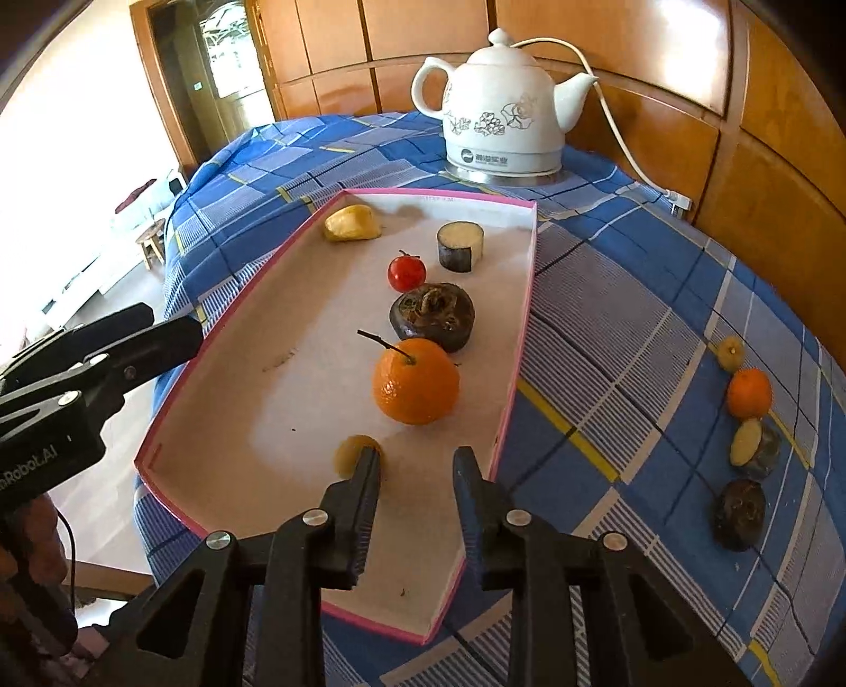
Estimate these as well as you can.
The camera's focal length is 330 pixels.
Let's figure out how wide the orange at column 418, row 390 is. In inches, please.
1.6in, roughly.
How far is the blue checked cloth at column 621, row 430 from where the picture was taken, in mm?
Approximately 154mm.
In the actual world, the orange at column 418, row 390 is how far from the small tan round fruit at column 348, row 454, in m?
Straight line: 0.045m.
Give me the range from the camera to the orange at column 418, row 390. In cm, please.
About 14.2cm.
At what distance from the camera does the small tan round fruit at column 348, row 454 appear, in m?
Close to 0.146m.
